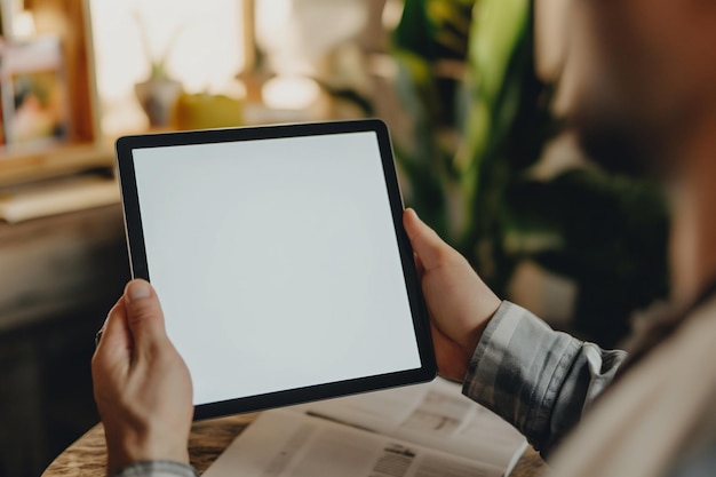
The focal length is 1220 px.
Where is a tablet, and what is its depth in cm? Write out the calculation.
Pixel: (277, 260)
Edge pixels: (126, 136), (410, 383)
Apparent size = √((410 − 126)² + (383 − 136)²) = 376 px
Actual size ≈ 31.6 cm
Distance = focal length × actual size / apparent size = 1220 × 31.6 / 376 = 102.5 cm
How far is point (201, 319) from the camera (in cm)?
99.1
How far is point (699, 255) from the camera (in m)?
0.721
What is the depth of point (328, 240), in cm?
104.9
